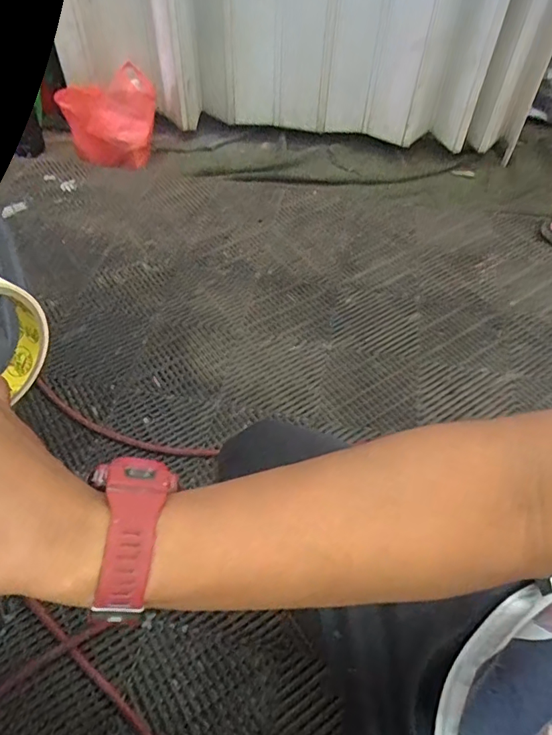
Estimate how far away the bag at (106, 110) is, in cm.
148.9
